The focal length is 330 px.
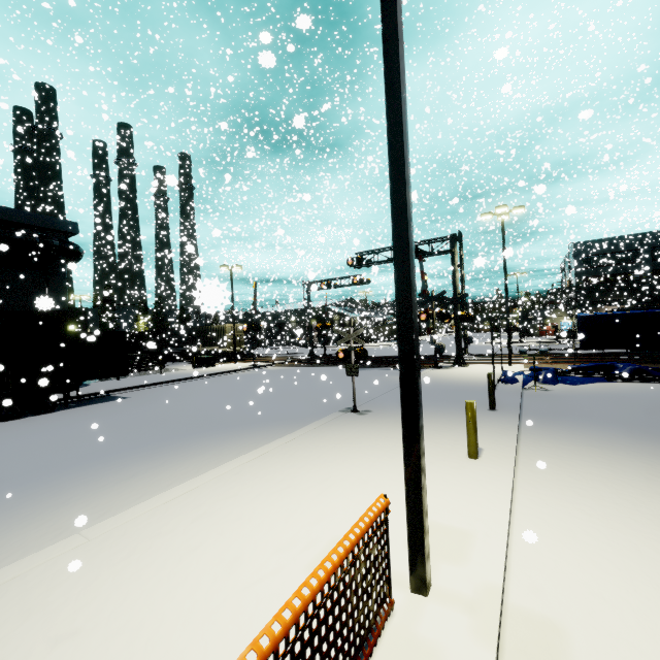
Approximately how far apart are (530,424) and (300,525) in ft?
22.7

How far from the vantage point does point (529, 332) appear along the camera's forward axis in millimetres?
61719

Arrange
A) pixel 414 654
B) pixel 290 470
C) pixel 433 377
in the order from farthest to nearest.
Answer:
pixel 433 377
pixel 290 470
pixel 414 654

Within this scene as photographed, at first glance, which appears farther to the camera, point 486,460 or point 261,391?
point 261,391

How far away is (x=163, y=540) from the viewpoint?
449cm

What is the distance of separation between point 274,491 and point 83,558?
2.69 meters

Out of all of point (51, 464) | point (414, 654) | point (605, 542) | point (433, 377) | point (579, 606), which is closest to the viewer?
point (414, 654)

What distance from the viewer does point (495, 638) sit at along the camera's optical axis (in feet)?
9.37

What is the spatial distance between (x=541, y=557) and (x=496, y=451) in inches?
128

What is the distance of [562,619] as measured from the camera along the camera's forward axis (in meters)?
3.18

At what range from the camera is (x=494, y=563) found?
375 cm

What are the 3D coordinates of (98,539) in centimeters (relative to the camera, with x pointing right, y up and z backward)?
(-323, -293, -461)

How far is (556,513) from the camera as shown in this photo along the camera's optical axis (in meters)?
4.96

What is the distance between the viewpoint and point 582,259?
52.1m

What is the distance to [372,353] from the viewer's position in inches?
1661

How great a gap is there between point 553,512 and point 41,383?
27.5ft

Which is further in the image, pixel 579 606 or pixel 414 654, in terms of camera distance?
pixel 579 606

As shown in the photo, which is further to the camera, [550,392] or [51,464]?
[550,392]

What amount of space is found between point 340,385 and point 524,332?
5758 centimetres

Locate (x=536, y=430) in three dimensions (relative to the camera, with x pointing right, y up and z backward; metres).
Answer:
(5.49, -2.67, -8.77)

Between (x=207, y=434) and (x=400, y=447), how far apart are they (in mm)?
6070

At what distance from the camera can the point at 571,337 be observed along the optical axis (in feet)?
152

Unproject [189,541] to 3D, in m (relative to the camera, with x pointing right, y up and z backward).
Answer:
(-1.89, -2.85, -4.44)
